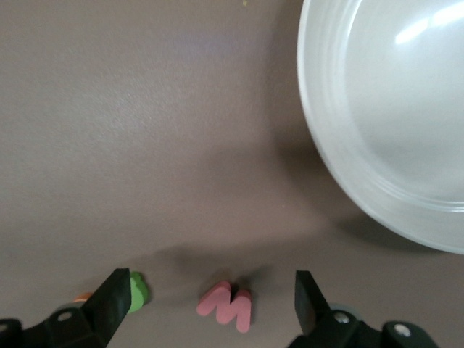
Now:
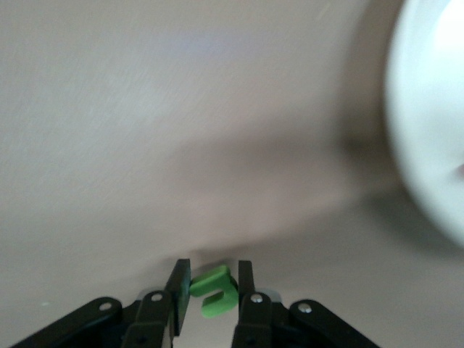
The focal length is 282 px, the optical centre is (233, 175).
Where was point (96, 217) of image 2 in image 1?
[42, 203]
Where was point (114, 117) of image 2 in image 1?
[55, 109]
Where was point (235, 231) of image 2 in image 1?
[170, 218]
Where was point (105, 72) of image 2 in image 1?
[46, 67]
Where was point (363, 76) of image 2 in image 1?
[286, 66]
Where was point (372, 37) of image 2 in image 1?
[293, 27]
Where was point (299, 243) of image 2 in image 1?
[232, 231]
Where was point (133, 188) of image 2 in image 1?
[75, 176]
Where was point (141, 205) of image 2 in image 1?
[82, 192]
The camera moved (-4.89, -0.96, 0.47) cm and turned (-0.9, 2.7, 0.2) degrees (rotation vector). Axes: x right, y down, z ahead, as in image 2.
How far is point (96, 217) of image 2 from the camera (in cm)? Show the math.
Match in image 1: (42, 203)
Lens distortion: small
With the camera's turn undone = (42, 203) rotated by (0.9, -2.7, -0.2) degrees = (22, 200)
Disparity in x = 22 - 96 = -74 px
Pixels from centre = 22 - 233 = -211 px
Depth = (focal length * move right - pixels from centre * move ahead) / disparity = (282 * (-4.89) - (-211) * 0.47) / (-74) = (-1378.98 - (-99.17)) / (-74) = -1279.81 / (-74) = 17.3 cm
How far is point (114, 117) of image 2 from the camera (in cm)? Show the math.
Match in image 1: (55, 109)
Lens distortion: small
With the camera's turn undone = (55, 109) rotated by (0.9, -2.7, -0.2) degrees = (35, 103)
Disparity in x = 35 - 114 = -79 px
Pixels from centre = 35 - 233 = -198 px
Depth = (focal length * move right - pixels from centre * move ahead) / disparity = (282 * (-4.89) - (-198) * 0.47) / (-79) = (-1378.98 - (-93.06)) / (-79) = -1285.92 / (-79) = 16.3 cm
